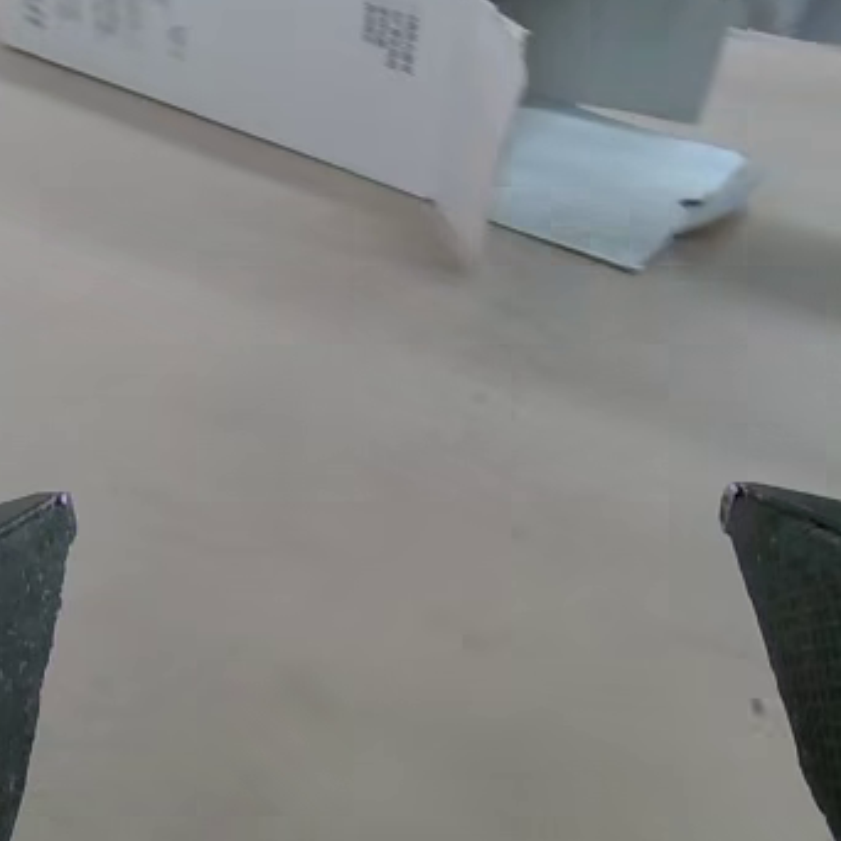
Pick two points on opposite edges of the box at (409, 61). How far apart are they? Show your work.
Physical size ≈ 32.0 cm
Endpoints: (17, 48), (710, 72)
Size in pixels = √((710 − 17)² + (72 − 48)²) = 693 px
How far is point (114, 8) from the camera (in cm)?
40.8
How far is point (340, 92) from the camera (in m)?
0.367
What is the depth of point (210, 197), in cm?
35.0
